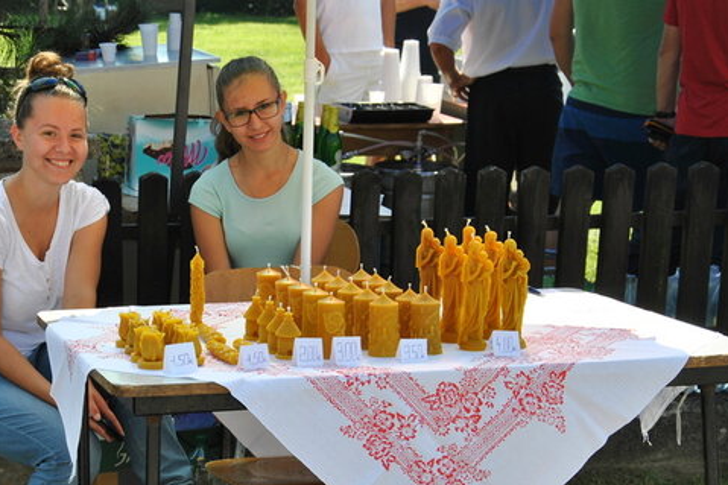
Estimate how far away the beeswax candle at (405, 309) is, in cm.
339.8
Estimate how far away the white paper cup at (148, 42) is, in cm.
748.8
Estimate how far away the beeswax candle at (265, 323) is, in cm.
341.2
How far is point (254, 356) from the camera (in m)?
3.246
